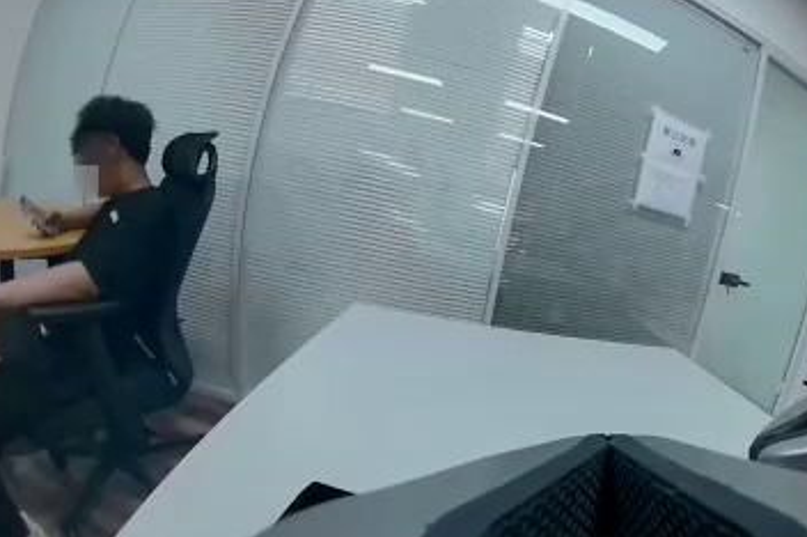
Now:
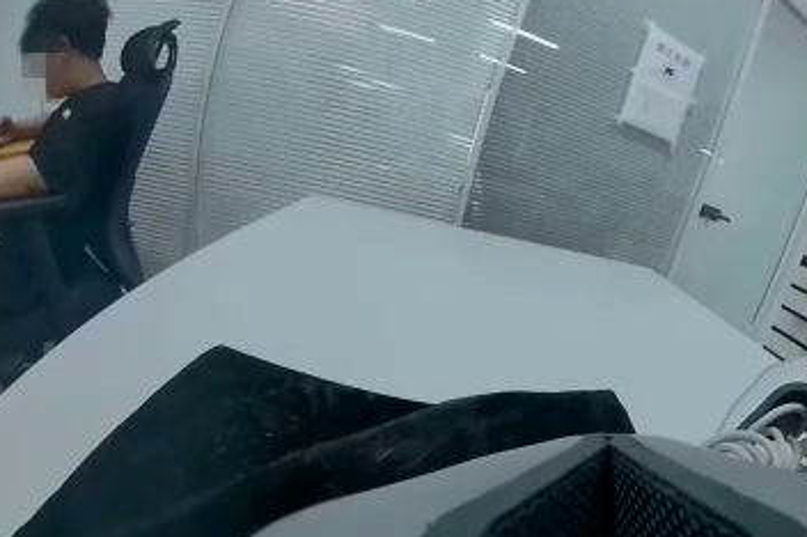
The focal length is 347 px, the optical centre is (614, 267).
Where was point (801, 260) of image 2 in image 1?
out of view
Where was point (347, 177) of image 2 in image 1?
[381, 266]
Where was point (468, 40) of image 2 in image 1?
[489, 124]
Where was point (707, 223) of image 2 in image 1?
[727, 290]
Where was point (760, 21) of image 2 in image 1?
[757, 90]
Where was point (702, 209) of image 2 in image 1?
[722, 278]
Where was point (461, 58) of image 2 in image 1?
[484, 141]
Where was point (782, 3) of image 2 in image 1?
[778, 68]
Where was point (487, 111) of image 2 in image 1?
[513, 194]
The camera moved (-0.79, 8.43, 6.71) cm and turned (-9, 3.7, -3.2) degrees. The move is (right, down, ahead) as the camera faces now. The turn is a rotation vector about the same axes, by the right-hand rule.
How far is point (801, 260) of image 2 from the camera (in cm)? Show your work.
Match in image 1: out of view, so can't triangulate
Estimated depth ≈ 233.8 cm
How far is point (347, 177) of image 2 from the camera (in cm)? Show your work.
Match in image 1: (381, 266)
Lens distortion: too large to triangulate
Estimated depth ≈ 105.0 cm
